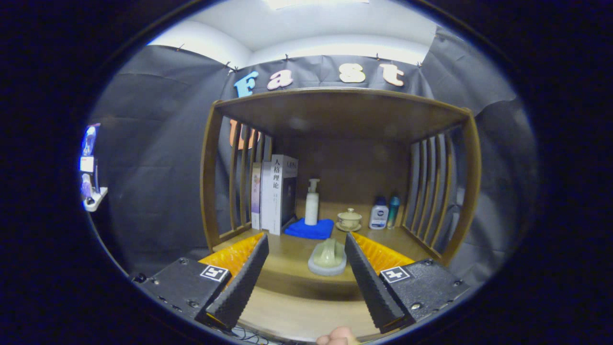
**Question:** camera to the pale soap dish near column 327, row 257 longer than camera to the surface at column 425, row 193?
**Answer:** no

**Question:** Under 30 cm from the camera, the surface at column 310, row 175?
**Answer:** no

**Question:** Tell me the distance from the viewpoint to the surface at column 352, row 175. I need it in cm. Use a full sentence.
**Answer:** The distance from the camera to the surface at column 352, row 175 is 54.3 cm.

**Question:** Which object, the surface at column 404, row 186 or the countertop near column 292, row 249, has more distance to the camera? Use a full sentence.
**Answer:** Comparing the countertop near column 292, row 249 and the surface at column 404, row 186, the more distant object is the surface at column 404, row 186.

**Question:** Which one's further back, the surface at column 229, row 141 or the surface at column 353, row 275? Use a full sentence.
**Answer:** When the surface at column 229, row 141 and the surface at column 353, row 275 are compared by camera distance, the farther is the surface at column 229, row 141.

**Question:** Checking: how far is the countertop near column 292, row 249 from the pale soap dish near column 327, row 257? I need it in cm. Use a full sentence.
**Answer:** From the countertop near column 292, row 249 to the pale soap dish near column 327, row 257 it is 12.9 cm.

